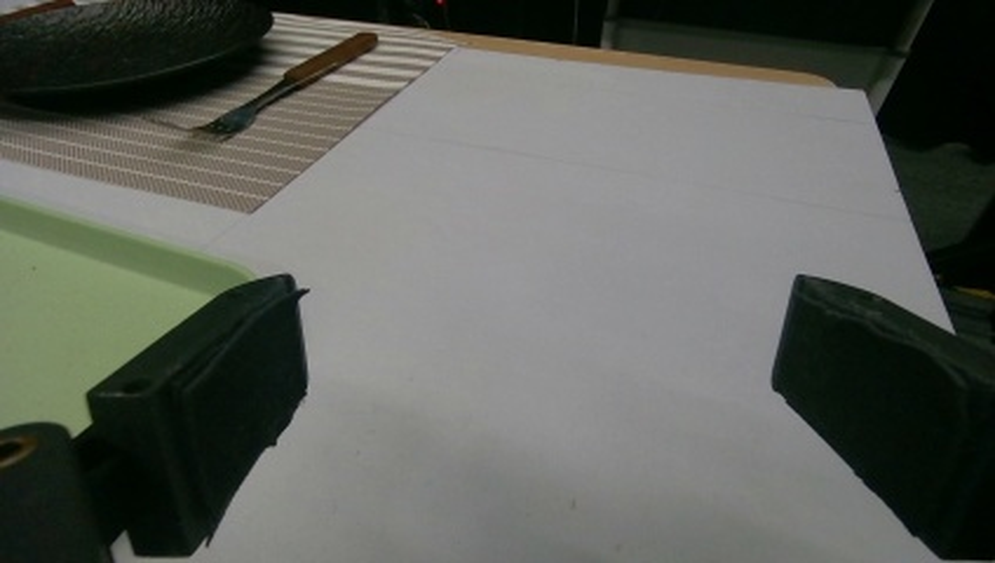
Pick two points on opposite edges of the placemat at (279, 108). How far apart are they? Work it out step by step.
True size ≈ 25.1 cm
Edge pixels: (76, 175), (446, 53)
Apparent size = √((446 − 76)² + (175 − 53)²) = 390 px
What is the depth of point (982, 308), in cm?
104.6
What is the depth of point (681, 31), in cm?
147.6
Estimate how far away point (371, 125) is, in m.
0.299
